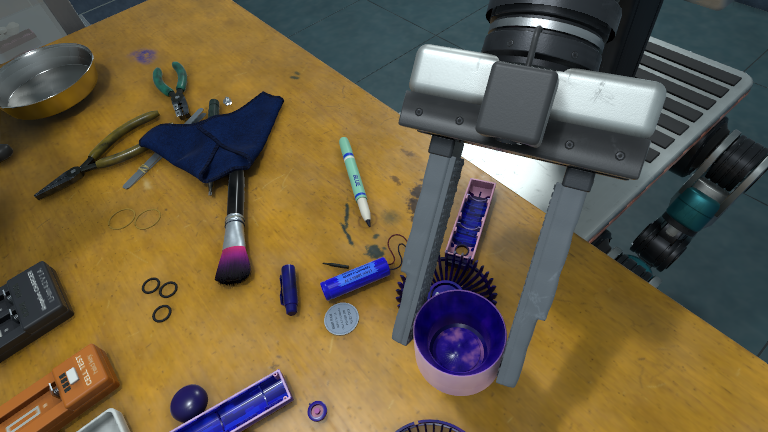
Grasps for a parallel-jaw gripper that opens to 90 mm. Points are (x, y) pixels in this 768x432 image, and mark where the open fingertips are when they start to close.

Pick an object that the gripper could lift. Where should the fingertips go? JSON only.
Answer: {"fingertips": [[274, 296], [309, 288]]}

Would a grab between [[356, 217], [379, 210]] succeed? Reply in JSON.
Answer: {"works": false, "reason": "off_balance"}

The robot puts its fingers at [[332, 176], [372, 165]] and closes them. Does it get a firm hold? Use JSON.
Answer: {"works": true}

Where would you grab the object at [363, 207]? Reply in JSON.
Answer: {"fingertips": [[341, 186], [370, 178]]}

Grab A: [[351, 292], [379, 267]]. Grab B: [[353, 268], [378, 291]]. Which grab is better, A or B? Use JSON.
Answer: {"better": "B", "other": "too_narrow"}

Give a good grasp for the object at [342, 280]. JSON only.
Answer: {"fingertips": [[350, 267], [364, 299]]}

